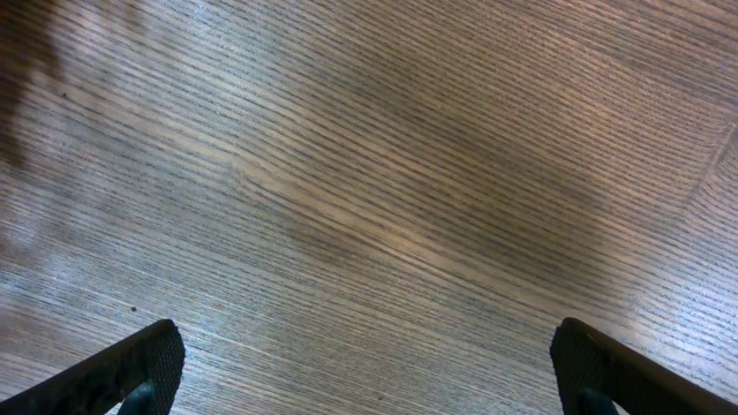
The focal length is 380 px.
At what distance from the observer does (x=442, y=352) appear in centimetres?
14.9

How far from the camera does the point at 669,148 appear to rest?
14.0 cm

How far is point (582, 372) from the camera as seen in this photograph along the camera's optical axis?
8.2 cm

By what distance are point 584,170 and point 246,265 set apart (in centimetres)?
13.3

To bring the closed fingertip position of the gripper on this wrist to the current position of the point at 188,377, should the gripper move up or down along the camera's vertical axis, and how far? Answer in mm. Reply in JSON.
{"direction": "down", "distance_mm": 34}

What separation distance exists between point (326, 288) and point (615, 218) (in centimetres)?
11.5

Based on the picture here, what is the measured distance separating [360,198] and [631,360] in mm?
94

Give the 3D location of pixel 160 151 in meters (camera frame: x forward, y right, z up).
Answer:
(0.137, -0.077, 0.021)

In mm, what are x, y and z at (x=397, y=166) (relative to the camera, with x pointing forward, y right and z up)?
(139, 10, 16)

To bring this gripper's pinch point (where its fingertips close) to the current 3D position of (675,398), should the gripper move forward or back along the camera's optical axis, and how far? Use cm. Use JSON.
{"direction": "back", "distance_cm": 3.7}

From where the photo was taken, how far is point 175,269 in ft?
0.470

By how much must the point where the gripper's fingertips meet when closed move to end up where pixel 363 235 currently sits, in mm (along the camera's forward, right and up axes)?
(47, -1, 23)

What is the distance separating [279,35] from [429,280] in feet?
0.349

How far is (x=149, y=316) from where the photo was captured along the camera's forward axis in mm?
145

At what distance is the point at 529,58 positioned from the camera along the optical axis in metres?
0.135

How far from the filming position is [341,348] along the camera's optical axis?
0.487 ft

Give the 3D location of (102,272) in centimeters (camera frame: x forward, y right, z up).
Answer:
(14.3, -10.3, -2.5)

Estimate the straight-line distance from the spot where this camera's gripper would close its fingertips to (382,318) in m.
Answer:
0.053

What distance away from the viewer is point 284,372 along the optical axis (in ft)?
0.490

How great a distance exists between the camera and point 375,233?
143 mm

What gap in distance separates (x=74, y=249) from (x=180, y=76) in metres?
0.078

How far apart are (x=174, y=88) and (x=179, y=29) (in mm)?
21
